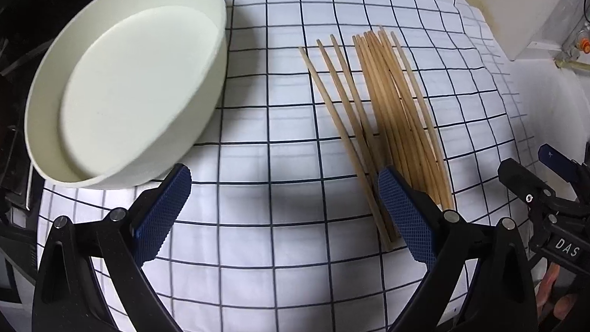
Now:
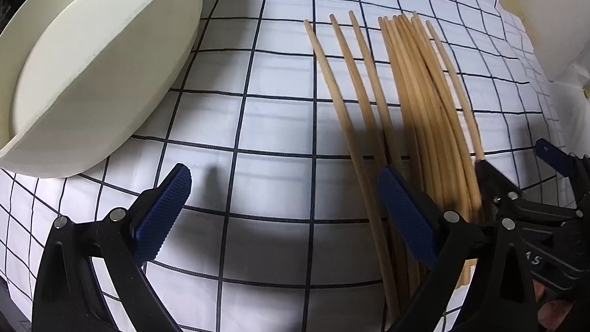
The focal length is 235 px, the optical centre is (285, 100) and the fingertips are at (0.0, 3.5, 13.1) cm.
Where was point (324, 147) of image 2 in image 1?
[324, 133]
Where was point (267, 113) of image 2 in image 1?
[283, 116]
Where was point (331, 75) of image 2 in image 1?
[322, 85]
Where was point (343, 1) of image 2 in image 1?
[325, 26]
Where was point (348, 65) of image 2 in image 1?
[333, 77]
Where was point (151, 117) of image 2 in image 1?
[206, 129]
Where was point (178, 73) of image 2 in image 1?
[219, 96]
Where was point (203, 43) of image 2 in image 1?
[229, 72]
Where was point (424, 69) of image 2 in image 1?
[387, 72]
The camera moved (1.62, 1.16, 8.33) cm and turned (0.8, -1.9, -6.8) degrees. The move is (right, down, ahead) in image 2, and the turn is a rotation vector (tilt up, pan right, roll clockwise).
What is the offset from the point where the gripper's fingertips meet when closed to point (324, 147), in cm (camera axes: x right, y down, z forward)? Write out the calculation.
In image 1: (324, 133)
Lens distortion: small
With the camera's turn undone = (324, 133) rotated by (-0.8, 1.9, 6.8) degrees = (328, 141)
Parallax in y = 141 - 147 = -6 px, too small to triangulate
Depth ≈ 14.0 cm
Right of the camera = (x - centre x) · depth / focal length = (324 - 285) · 14.0 / 235 = 2.3 cm
Down from the camera = (y - centre y) · depth / focal length = (147 - 100) · 14.0 / 235 = 2.8 cm
From the fingertips = (right, down, depth) - fingertips = (2.3, 2.8, 14.0) - (0.0, 3.5, 13.1) = (2.3, -0.7, 0.9) cm
Is that point where the fingertips would close? maybe
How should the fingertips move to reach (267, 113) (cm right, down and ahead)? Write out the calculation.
In image 1: (283, 116)
Lens distortion: small
With the camera's turn undone = (283, 116) rotated by (-0.8, 1.9, 6.8) degrees = (289, 119)
Parallax in x = 289 - 267 = 22 px
Pixels from centre = 289 - 285 = 4 px
Depth = (focal length · move right - pixels from centre · move ahead) / parallax = (235 · 1.62 - 4 · 8.33) / 22 = (380.7 - 33.32) / 22 = 347.38 / 22 = 15.8 cm
Right of the camera = (x - centre x) · depth / focal length = (267 - 285) · 15.8 / 235 = -1.2 cm
Down from the camera = (y - centre y) · depth / focal length = (113 - 100) · 15.8 / 235 = 0.9 cm
From the fingertips = (right, down, depth) - fingertips = (-1.2, 0.9, 15.8) - (0.0, 3.5, 13.1) = (-1.2, -2.6, 2.7) cm
Is that point where the fingertips would close? no
